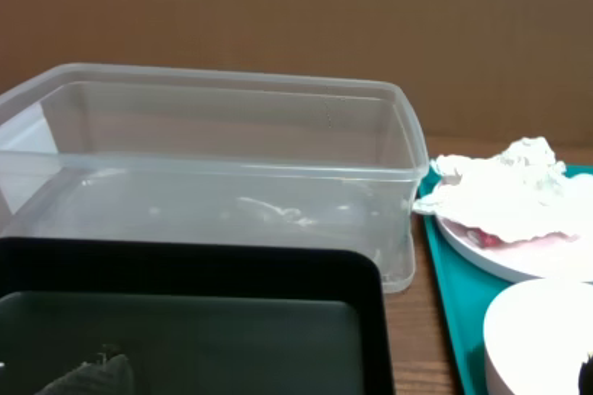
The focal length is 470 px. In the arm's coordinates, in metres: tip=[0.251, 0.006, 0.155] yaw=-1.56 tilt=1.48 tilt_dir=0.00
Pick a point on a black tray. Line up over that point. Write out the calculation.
Black tray: pixel (245, 326)
Where the gripper would land: below the image
Gap right in the image ~ -0.060 m
Gap up in the image ~ 0.166 m
Image right, in the arm's axes = (cos(yaw), sin(yaw)) = (cos(-1.56), sin(-1.56)) = (0.011, -1.000)
Image up, in the arm's axes = (-sin(yaw), cos(yaw)) = (1.000, 0.011)
Move = gap right * image right + gap up * image up = -0.060 * (0.011, -1.000) + 0.166 * (1.000, 0.011) = (0.165, 0.062) m
New position = tip + move = (0.251, 0.006) + (0.165, 0.062) = (0.416, 0.068) m
Length of the move = sqrt(0.165**2 + 0.062**2) = 0.176 m
Lined up before moving (within 0.02 m)? 0.176 >= 0.02, so no
